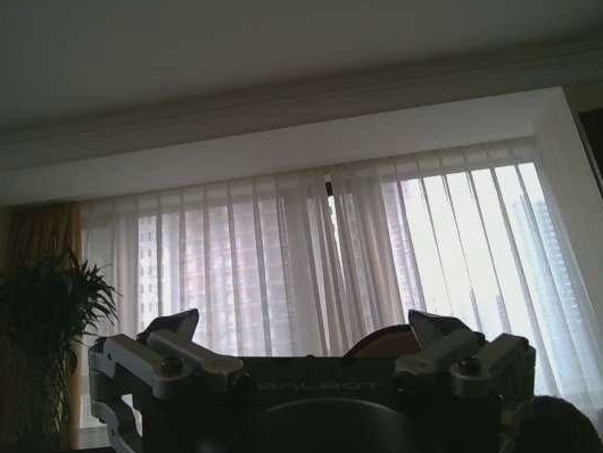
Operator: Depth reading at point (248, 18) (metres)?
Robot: 2.03 meters
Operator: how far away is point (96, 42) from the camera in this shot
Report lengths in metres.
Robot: 2.03 meters
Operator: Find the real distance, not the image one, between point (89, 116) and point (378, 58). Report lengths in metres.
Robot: 1.74 meters
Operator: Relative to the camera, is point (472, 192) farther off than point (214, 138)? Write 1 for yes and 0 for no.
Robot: 1
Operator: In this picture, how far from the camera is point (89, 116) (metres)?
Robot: 2.63 meters
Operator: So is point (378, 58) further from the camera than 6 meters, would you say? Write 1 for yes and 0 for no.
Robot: 0
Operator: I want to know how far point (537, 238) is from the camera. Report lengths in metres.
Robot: 3.15 meters
